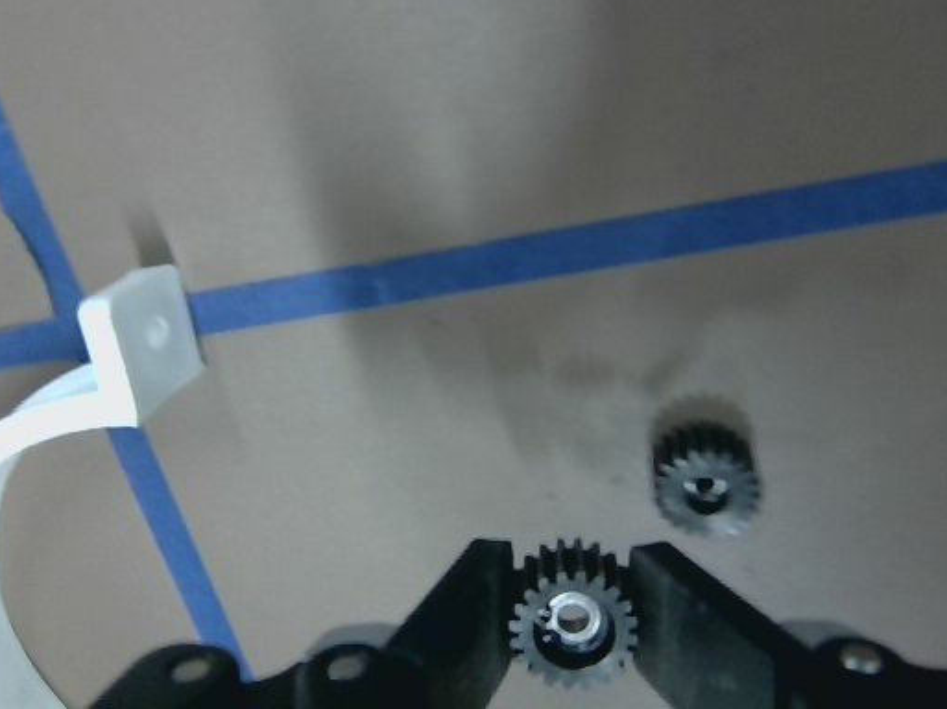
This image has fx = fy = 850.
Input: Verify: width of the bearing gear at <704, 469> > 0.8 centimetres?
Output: Yes.
